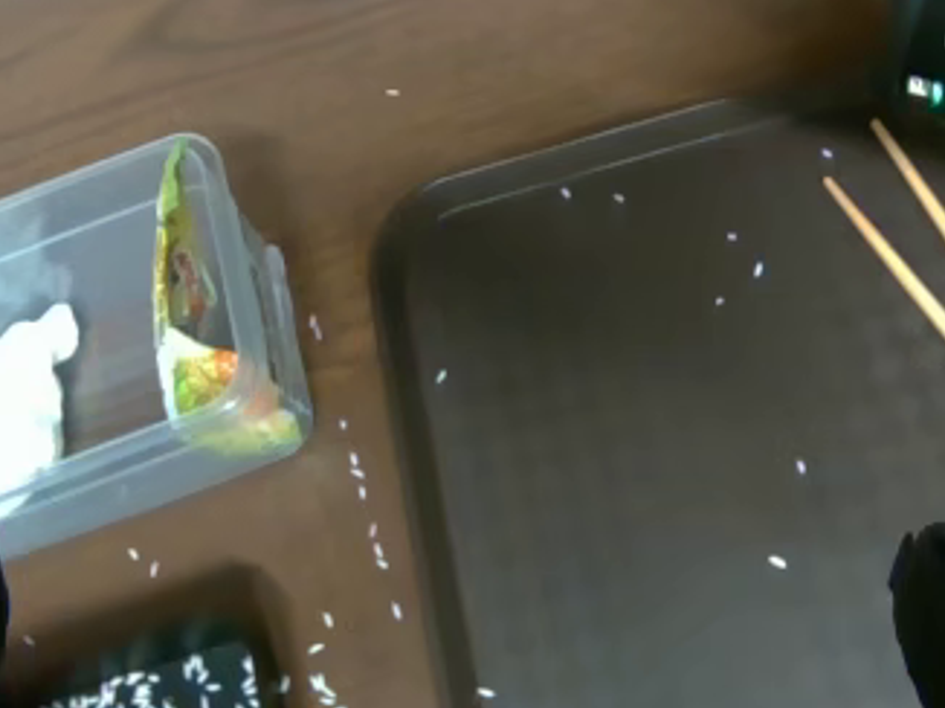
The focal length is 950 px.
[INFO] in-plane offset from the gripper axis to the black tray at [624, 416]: 7.4 centimetres right, then 17.7 centimetres down.
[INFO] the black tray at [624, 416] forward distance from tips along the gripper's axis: 26.5 centimetres.
